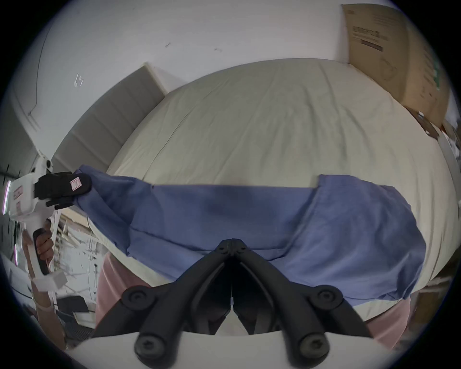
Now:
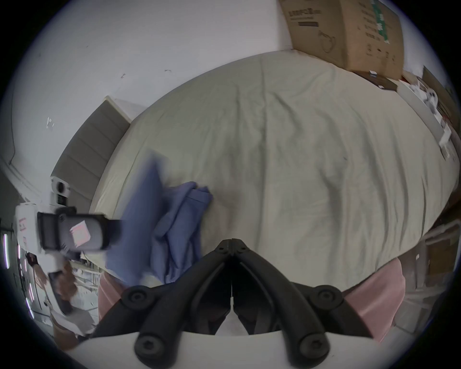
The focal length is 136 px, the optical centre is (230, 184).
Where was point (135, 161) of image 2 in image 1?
[173, 136]
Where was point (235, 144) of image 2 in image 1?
[314, 152]
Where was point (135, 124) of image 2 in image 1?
[172, 97]
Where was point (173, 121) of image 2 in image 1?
[226, 102]
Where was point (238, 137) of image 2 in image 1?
[316, 145]
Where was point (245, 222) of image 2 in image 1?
[325, 244]
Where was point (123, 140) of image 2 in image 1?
[155, 110]
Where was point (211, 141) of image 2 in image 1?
[284, 139]
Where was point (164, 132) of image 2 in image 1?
[215, 112]
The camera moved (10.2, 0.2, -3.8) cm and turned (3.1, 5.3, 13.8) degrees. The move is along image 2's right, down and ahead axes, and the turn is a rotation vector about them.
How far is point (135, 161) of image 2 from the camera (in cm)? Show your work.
In image 1: (173, 136)
Lens distortion: too large to triangulate
Estimated depth ≈ 42.7 cm
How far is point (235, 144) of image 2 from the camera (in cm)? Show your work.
In image 1: (314, 152)
Lens distortion: too large to triangulate
Estimated depth ≈ 26.3 cm
